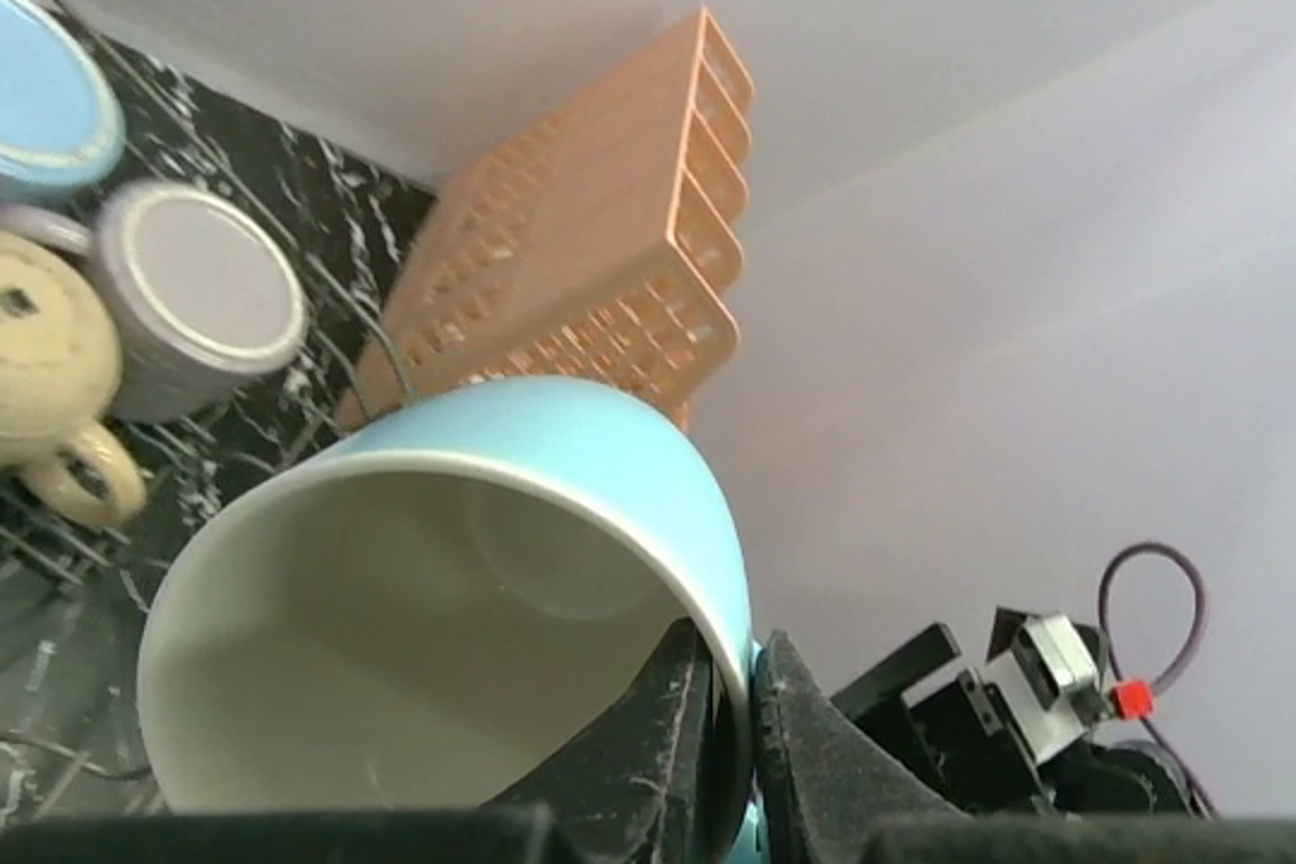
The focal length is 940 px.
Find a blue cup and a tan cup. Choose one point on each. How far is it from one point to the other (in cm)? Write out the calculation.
Blue cup: pixel (56, 106), depth ≈ 41.1 cm
Tan cup: pixel (56, 339), depth ≈ 37.3 cm
Offset across the image ≈ 11.4 cm
Depth offset = 41.1 − 37.3 = 3.8 cm
Straight-line distance = √(offset across the image² + depth offset²) = √(11.4² + 3.8²) = 12.0 cm
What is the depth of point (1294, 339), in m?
0.78
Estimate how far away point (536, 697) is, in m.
0.19
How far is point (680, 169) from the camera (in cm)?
55.3
